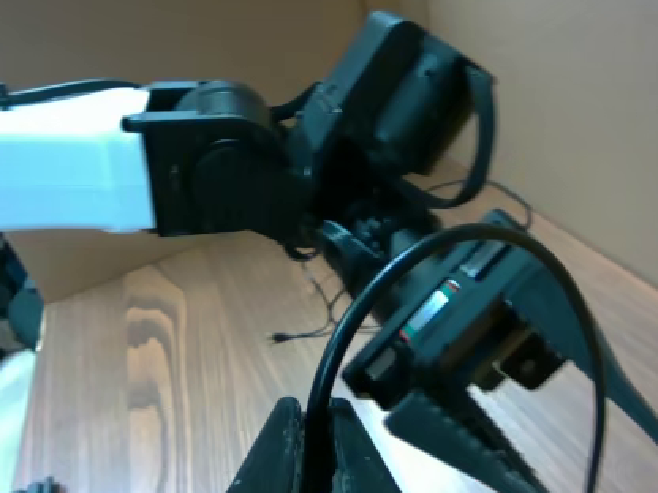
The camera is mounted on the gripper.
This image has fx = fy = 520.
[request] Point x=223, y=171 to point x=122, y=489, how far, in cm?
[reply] About 48.7 cm.
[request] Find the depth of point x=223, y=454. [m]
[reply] About 0.570 m.
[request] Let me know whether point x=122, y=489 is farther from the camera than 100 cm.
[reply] Nope.
